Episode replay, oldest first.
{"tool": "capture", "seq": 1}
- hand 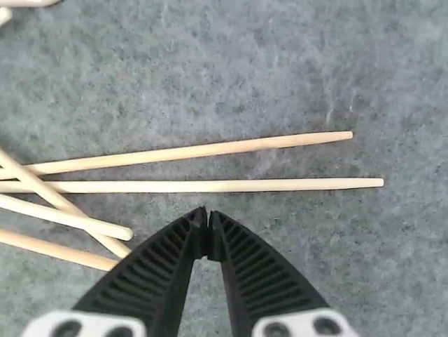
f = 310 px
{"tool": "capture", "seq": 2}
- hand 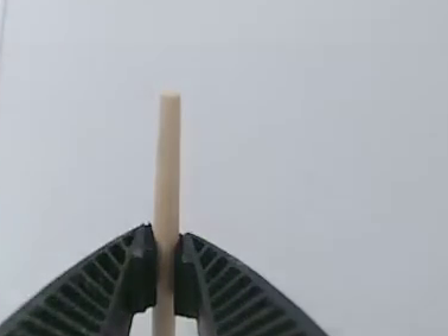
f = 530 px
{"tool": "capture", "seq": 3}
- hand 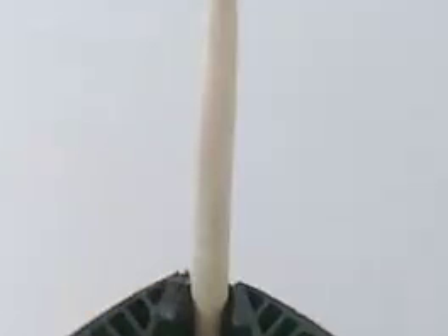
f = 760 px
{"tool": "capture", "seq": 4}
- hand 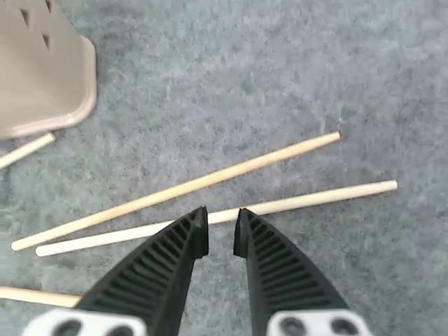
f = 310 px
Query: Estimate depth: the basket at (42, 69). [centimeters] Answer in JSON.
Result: {"answer_cm": 17}
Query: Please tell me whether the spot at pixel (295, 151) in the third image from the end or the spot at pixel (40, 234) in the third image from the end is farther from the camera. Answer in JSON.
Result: {"answer": "spot at pixel (40, 234) in the third image from the end"}
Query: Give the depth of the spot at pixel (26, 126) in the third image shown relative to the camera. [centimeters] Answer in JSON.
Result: {"answer_cm": 57}
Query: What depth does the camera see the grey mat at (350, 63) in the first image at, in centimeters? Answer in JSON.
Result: {"answer_cm": 16}
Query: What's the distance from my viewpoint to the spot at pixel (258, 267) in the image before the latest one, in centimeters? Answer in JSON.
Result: {"answer_cm": 51}
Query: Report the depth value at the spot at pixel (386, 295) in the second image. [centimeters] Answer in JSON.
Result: {"answer_cm": 39}
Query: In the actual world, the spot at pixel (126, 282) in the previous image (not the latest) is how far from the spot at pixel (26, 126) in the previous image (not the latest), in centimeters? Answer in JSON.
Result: {"answer_cm": 14}
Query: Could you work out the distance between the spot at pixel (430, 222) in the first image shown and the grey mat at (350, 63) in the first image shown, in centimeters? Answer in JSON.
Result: {"answer_cm": 9}
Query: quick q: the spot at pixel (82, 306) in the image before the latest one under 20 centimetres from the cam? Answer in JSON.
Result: {"answer": false}
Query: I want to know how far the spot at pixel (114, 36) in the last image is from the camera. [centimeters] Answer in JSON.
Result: {"answer_cm": 23}
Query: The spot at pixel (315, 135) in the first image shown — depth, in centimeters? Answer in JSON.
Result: {"answer_cm": 16}
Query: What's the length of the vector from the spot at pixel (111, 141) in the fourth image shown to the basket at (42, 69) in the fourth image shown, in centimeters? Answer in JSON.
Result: {"answer_cm": 5}
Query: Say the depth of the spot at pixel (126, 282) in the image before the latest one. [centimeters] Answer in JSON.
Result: {"answer_cm": 55}
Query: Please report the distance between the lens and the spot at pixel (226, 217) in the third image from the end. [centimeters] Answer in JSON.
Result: {"answer_cm": 44}
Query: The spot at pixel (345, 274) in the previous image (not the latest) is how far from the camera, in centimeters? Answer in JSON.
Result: {"answer_cm": 48}
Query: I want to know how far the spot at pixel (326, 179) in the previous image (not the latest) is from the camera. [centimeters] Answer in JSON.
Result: {"answer_cm": 48}
